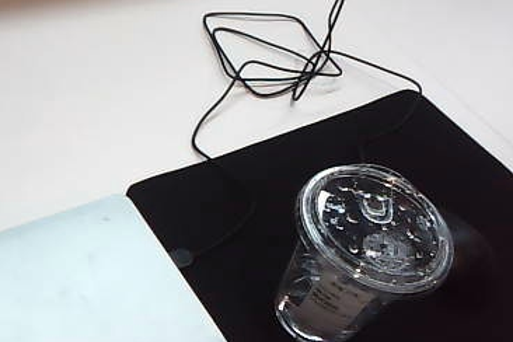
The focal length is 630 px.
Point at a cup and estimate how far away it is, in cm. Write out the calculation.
Location: (374, 247)
Opposite edges: (279, 287), (428, 200)
Size in pixels = sqrt((428 - 279)^2 + (287 - 200)^2) = 173 px
True size ≈ 11.1 cm
Distance = focal length * true size / size in pixels = 630 * 11.1 / 173 = 40.4 cm
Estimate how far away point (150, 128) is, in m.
0.565
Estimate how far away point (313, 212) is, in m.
0.379
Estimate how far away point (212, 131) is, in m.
0.578
